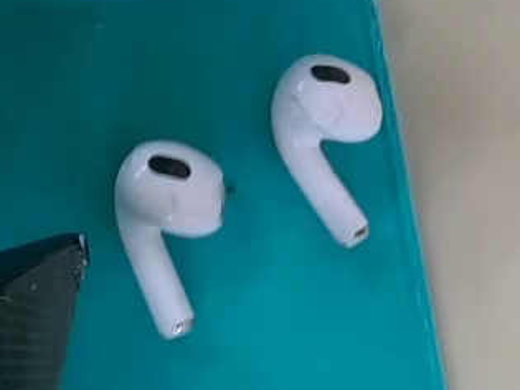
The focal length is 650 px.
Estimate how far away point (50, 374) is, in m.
0.085
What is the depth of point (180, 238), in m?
0.135
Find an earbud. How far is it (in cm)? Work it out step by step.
Position in the image: (167, 184)
Endpoints: (169, 142), (169, 337)
Span in the image = 337 - 142 = 195 px
Real span ≈ 3.8 cm
Depth = focal length × real span / span in the image = 650 × 3.8 / 195 = 12.7 cm
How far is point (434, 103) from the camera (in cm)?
13.8
